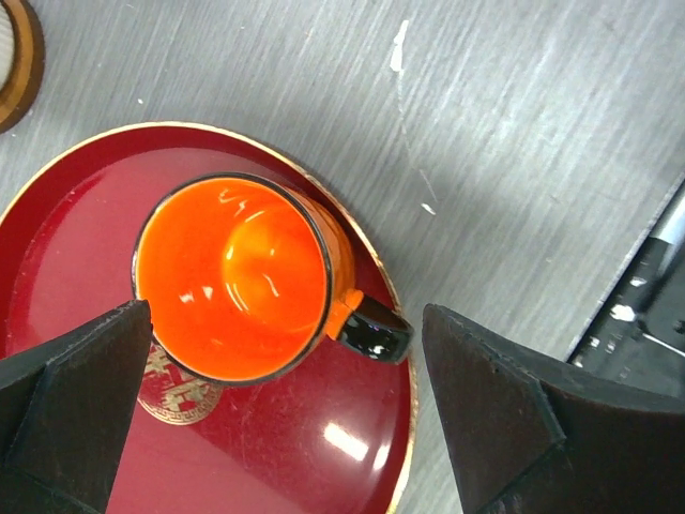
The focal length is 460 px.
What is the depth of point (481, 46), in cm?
23.9
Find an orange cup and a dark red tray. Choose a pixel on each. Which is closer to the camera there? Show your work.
Orange cup: at (203, 267), depth: about 21.5 cm
Dark red tray: at (291, 444), depth: about 27.3 cm
Compare the depths: 21.5 < 27.3
Closer: orange cup
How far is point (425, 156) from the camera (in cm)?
24.9
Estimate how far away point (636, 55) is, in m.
0.219
